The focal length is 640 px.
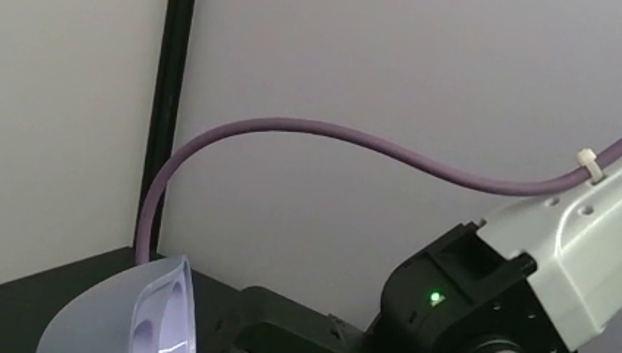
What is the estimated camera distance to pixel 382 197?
809 millimetres

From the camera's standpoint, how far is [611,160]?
30.8 centimetres

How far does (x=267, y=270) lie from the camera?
90.9cm

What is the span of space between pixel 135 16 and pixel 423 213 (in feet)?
1.518

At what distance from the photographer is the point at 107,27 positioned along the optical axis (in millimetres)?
810

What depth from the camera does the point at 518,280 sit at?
27.8 centimetres

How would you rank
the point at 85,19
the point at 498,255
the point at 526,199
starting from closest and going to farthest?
1. the point at 498,255
2. the point at 526,199
3. the point at 85,19

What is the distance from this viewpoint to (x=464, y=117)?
2.464 ft

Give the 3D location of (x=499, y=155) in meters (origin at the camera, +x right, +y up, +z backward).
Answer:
(0.213, 0.024, -0.739)

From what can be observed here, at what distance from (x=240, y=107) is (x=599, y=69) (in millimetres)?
452

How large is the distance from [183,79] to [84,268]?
0.307m

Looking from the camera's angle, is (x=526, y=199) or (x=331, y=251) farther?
(x=331, y=251)

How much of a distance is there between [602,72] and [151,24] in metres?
0.575

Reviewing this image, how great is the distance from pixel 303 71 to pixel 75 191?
34.7 centimetres

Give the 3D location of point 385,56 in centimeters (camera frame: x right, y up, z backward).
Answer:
(9.0, 14.7, -78.3)

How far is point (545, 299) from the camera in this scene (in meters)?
0.284

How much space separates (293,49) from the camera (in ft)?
2.760

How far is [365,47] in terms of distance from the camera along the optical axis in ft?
2.605

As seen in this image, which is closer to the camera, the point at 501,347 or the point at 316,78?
the point at 501,347

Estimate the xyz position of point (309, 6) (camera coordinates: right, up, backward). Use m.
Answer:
(-0.003, 0.221, -0.822)

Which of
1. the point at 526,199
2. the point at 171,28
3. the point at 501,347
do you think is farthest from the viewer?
the point at 171,28

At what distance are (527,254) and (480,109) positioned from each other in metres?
0.479
